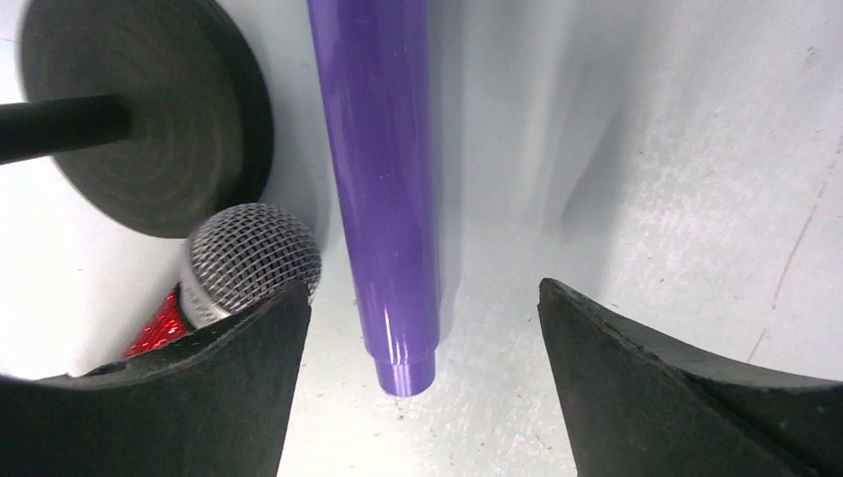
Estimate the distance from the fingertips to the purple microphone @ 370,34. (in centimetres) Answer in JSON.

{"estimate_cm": 8.2}

